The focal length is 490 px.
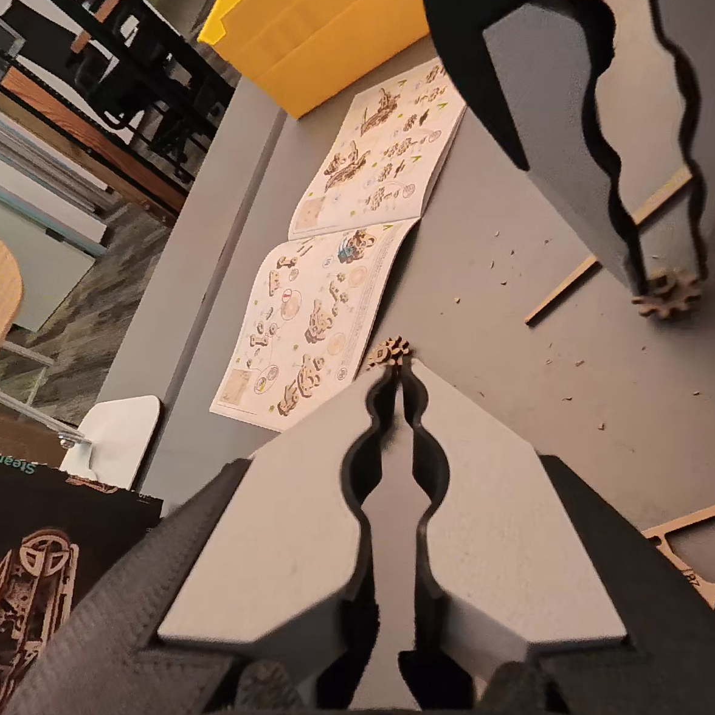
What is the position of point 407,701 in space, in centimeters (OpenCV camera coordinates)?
(2.0, 13.3, 17.3)

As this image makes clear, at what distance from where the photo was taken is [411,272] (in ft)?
0.973

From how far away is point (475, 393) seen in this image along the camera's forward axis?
0.222m

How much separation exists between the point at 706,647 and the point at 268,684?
0.182 ft

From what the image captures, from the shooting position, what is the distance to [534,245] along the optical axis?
24.0 centimetres

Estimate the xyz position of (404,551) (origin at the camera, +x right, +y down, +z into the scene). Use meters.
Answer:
(0.022, 0.086, 0.206)

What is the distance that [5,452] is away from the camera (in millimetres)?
2356

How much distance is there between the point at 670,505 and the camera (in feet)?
0.481

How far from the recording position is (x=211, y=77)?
2.379 m

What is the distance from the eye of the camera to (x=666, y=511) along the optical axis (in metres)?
0.146

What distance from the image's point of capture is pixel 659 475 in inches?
6.02

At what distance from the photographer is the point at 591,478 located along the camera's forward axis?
167 mm

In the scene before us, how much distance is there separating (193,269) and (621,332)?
446mm

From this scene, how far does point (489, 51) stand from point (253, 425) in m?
0.250

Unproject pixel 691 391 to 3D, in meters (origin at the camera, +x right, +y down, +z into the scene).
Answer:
(0.118, 0.013, 0.159)

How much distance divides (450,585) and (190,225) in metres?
0.599
